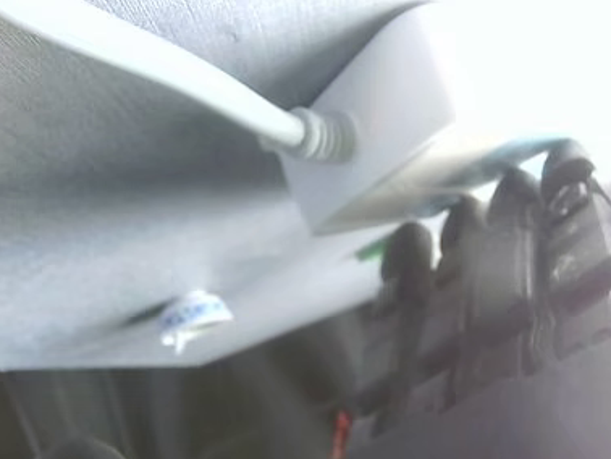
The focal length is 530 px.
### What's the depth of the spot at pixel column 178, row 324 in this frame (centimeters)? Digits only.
30.7

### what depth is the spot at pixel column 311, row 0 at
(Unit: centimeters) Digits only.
11.2

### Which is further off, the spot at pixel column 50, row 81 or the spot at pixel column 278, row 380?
spot at pixel column 278, row 380

